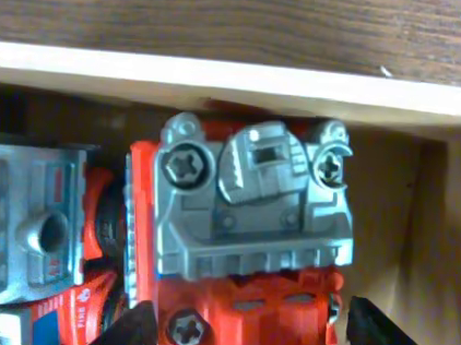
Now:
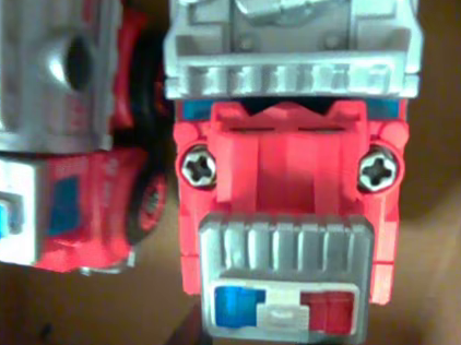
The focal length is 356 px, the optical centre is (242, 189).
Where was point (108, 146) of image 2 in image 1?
[80, 281]
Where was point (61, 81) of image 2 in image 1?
[38, 250]
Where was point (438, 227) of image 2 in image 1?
hidden
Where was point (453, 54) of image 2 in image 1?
[359, 172]
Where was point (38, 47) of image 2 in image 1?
[21, 229]
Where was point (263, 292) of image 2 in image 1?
out of view
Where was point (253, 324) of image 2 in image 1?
out of view
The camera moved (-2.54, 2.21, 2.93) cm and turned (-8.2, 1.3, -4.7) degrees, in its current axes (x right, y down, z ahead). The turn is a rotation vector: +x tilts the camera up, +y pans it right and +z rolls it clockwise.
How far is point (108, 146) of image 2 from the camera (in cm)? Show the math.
Same point in image 1: (80, 281)
Lens distortion: small
Without the rotation = (80, 281) rotated by (8.2, -1.3, 4.7) degrees = (69, 215)
Parallax in y = 215 − 146 = 69 px
Pixels from centre = 215 − 189 = 26 px
Depth = (focal length × move down − pixels from centre × move ahead) ÷ parallax = (356 × 2.21 − 26 × 2.93) ÷ 69 = (786.76 − 76.18) ÷ 69 = 710.58 ÷ 69 = 10.3 cm
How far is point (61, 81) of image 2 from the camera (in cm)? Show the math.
Same point in image 1: (38, 250)
Lens distortion: small
Without the rotation = (38, 250) rotated by (8.2, -1.3, 4.7) degrees = (27, 182)
Parallax in y = 182 − 81 = 101 px
Pixels from centre = 182 − 189 = -7 px
Depth = (focal length × move down − pixels from centre × move ahead) ÷ parallax = (356 × 2.21 − (-7) × 2.93) ÷ 101 = (786.76 − (-20.51)) ÷ 101 = 807.27 ÷ 101 = 8.0 cm
